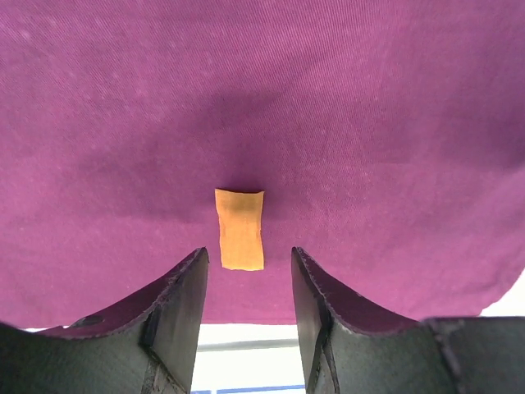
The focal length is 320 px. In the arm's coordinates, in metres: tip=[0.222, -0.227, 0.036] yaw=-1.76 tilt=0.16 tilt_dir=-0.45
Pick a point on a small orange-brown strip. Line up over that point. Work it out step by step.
Small orange-brown strip: pixel (239, 209)
Spot straight below the gripper: (249, 222)
Offset right in the picture ~ -0.005 m
Offset up in the picture ~ 0.008 m
Picture right, in the arm's axes = (cos(yaw), sin(yaw)) = (cos(-1.76), sin(-1.76)) = (-0.188, -0.982)
Picture up, in the arm's axes = (-sin(yaw), cos(yaw)) = (0.982, -0.188)
Move = offset right * picture right + offset up * picture up = -0.005 * (-0.188, -0.982) + 0.008 * (0.982, -0.188) = (0.009, 0.003) m
Goal = tip + move = (0.222, -0.227) + (0.009, 0.003) = (0.231, -0.224) m
Length of the move = sqrt(0.009**2 + 0.003**2) = 0.009 m
Lined up already (within 0.02 m)? 0.009 < 0.02, so yes
